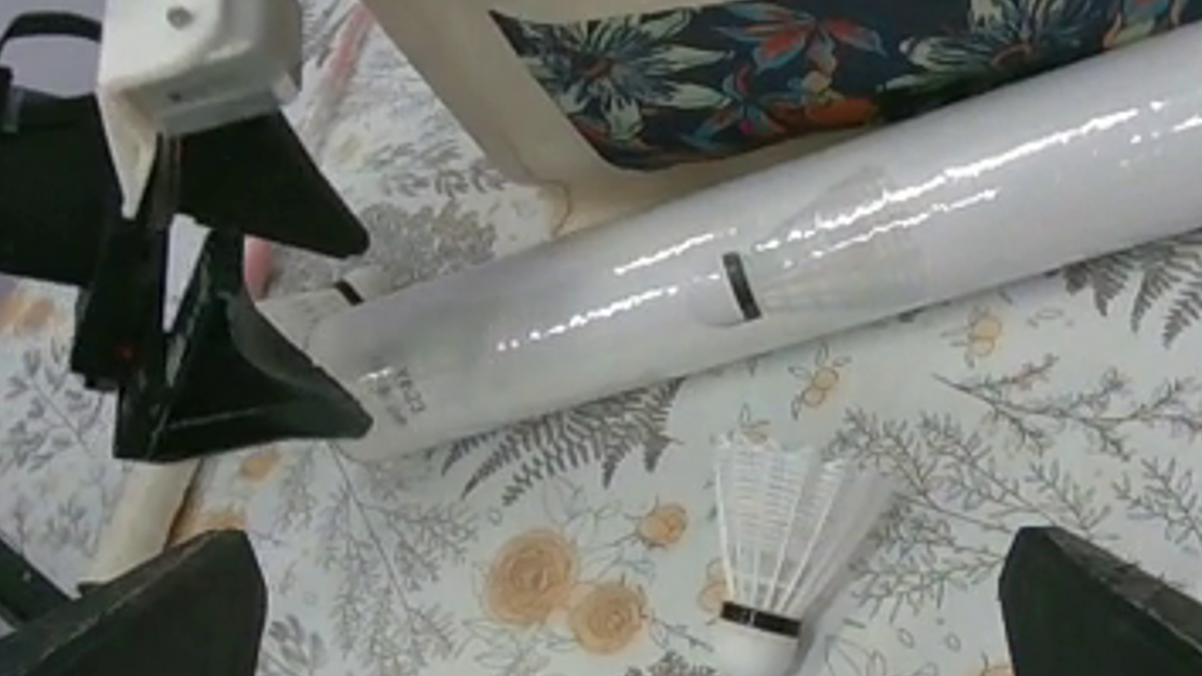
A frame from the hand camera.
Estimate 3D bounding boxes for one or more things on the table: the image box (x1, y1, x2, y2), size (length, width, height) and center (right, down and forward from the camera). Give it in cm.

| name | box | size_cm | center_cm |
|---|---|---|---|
| white shuttlecock | [689, 166, 917, 326] | [7.8, 2.9, 6.3] | [7.8, -1.4, 47.3] |

